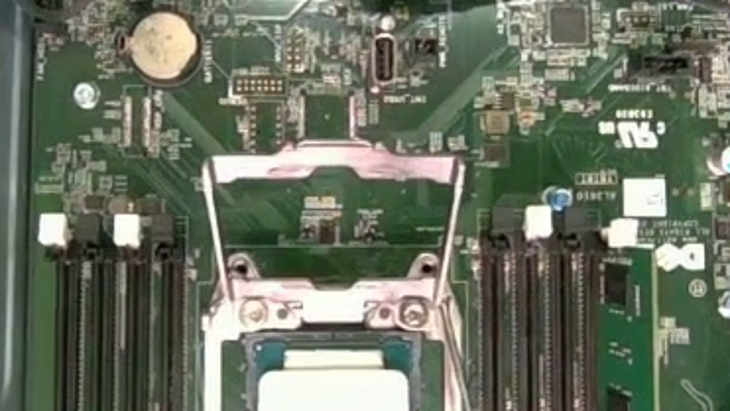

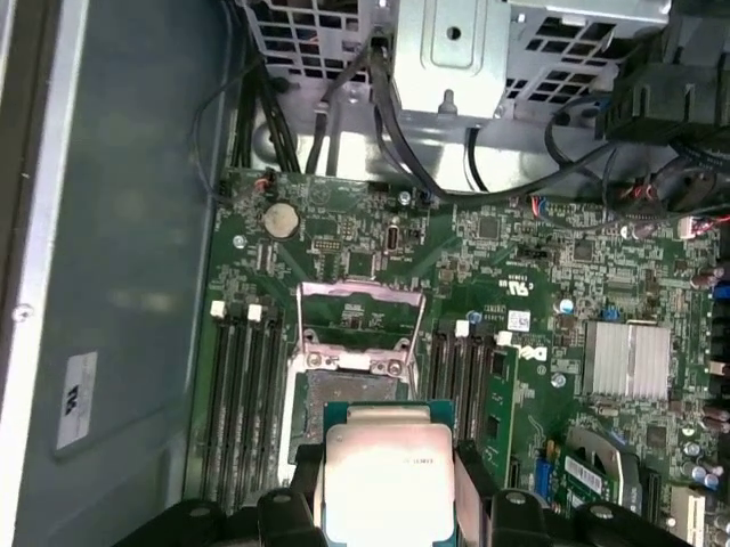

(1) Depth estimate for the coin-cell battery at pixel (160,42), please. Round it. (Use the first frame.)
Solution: About 23 cm
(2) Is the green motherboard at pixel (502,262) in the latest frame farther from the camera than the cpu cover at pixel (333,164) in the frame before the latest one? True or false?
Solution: True
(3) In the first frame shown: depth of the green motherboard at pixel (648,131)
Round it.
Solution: About 24 cm
